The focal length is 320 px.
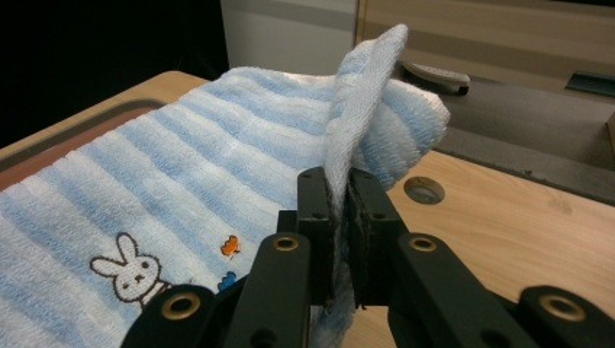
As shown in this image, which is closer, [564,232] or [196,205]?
[196,205]

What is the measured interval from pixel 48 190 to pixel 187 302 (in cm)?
9.6

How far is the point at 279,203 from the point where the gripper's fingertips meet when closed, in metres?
0.03

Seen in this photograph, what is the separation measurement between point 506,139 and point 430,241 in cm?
160.2

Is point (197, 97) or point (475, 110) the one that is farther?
point (475, 110)

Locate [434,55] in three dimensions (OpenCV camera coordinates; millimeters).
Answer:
(507, -469, 1248)

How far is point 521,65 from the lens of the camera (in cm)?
111.8

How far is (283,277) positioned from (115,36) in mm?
1428

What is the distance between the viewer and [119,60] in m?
1.23

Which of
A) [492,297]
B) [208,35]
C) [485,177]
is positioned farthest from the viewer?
[208,35]

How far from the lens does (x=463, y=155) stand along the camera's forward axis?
52.47 inches

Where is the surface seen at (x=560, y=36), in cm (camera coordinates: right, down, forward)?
(82.3, -44.4, 101.6)

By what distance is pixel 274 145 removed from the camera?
152 millimetres

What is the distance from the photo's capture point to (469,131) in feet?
4.78

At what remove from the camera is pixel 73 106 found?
1168 millimetres

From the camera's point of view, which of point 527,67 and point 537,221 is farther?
point 527,67

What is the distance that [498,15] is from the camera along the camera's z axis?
1067mm

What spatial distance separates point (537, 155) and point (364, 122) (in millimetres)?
1557

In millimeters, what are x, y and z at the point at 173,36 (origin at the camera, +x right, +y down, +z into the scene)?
(-577, -591, 1355)

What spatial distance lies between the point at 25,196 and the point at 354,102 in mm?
120

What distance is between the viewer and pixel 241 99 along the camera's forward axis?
0.17 m

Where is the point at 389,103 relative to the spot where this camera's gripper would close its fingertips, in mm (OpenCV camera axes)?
(24, -35, 15)

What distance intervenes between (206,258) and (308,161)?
0.184 ft

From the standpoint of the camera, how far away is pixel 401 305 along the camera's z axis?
0.07 m

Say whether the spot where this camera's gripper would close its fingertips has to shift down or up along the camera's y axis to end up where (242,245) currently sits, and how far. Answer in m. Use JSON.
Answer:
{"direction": "down", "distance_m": 0.019}

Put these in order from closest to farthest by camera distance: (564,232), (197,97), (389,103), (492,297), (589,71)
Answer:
(492,297) → (389,103) → (197,97) → (564,232) → (589,71)

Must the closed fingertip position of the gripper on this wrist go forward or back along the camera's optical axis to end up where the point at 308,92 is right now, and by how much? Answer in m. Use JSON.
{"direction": "forward", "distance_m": 0.059}
